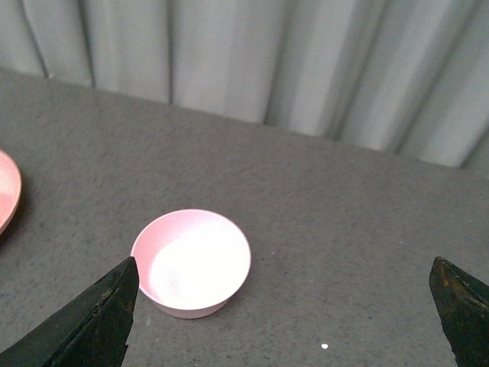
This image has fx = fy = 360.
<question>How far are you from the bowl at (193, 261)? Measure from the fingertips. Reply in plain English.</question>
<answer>Distance from the claw tips to the bowl at (193, 261) is estimated at 32.1 centimeters.</answer>
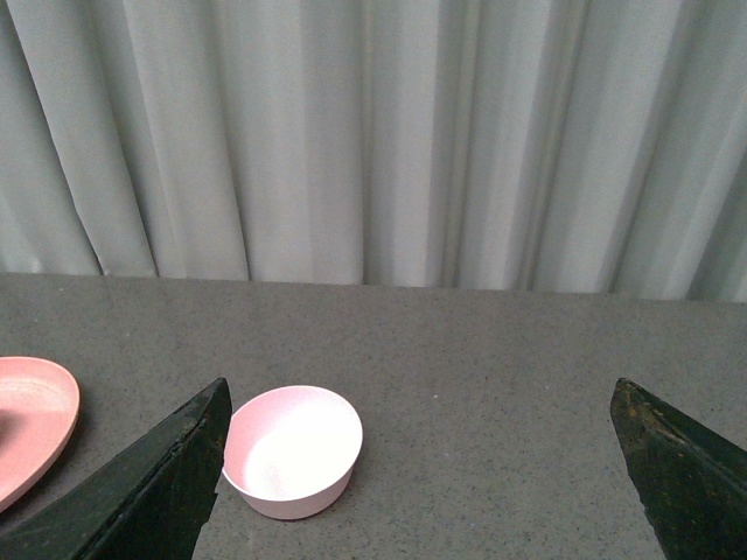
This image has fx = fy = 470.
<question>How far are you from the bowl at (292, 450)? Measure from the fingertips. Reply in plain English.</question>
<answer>Distance from the claw tips to the bowl at (292, 450) is estimated at 37.2 centimeters.</answer>
